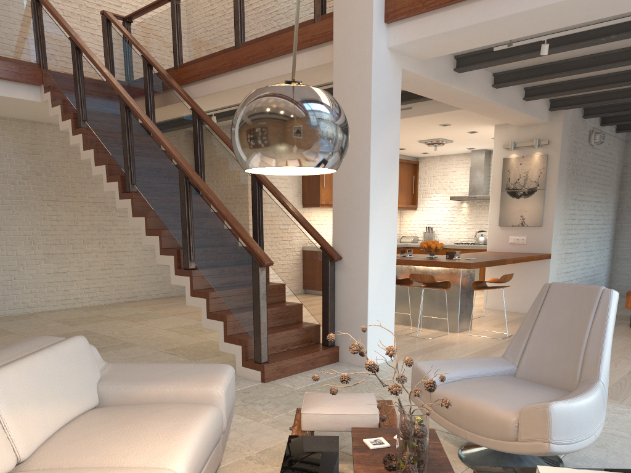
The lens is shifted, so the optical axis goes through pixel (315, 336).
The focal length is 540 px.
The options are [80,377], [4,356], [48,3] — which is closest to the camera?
[4,356]

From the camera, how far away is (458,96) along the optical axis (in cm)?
599

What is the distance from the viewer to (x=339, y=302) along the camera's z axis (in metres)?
5.25

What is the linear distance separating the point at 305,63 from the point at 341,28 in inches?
26.7

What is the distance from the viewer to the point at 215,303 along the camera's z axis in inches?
200

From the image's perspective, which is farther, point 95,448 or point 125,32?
point 125,32

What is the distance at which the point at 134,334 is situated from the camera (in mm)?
6746

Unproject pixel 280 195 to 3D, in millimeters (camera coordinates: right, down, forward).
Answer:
(-362, -1442, 5490)

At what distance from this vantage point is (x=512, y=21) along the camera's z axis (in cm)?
411

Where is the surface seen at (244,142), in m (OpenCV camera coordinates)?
(-0.18, -0.49, 1.35)

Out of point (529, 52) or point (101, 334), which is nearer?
point (529, 52)

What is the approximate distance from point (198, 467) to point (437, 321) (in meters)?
5.05

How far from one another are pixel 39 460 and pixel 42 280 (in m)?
7.05

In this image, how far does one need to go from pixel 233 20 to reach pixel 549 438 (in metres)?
5.68

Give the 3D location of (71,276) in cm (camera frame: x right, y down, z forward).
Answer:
(-397, -98, 874)

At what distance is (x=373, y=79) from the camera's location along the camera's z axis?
182 inches

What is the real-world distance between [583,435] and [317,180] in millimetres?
8079

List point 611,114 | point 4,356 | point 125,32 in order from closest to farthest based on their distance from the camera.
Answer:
point 4,356
point 125,32
point 611,114

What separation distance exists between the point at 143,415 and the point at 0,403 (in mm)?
631

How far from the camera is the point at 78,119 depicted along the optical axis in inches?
244

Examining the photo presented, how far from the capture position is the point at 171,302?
31.2 feet

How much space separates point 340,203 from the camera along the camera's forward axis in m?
5.06

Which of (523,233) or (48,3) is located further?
(523,233)
